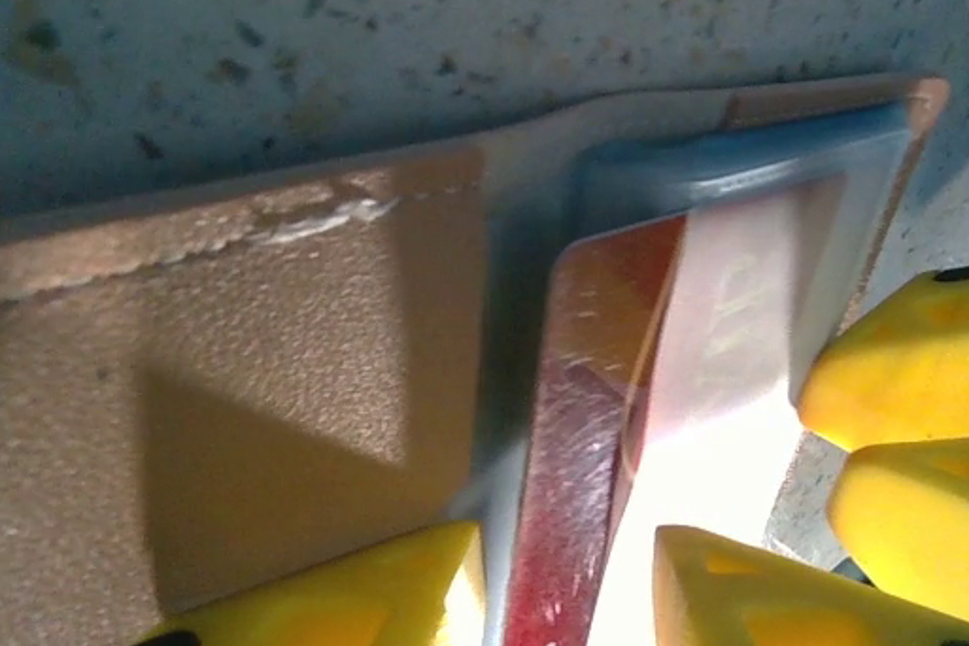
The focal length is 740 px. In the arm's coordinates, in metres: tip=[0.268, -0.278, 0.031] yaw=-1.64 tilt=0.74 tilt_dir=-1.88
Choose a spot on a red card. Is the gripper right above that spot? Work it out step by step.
Red card: pixel (586, 444)
Going straight down, the gripper lands at: (537, 531)
Error right in the image ≈ 0.008 m
Error up in the image ≈ 0.011 m
Image right, in the arm's axes = (cos(yaw), sin(yaw)) = (cos(-1.64), sin(-1.64)) = (-0.069, -0.998)
Image up, in the arm's axes = (-sin(yaw), cos(yaw)) = (0.998, -0.069)
Move = error right · image right + error up · image up = 0.008 · (-0.069, -0.998) + 0.011 · (0.998, -0.069) = (0.010, -0.009) m
New position = tip + move = (0.268, -0.278) + (0.010, -0.009) = (0.278, -0.287) m
Distance to move = √(0.010² + (-0.009)²) = 0.013 m
Lined up (within 0.02 m)? 0.013 < 0.02, so yes
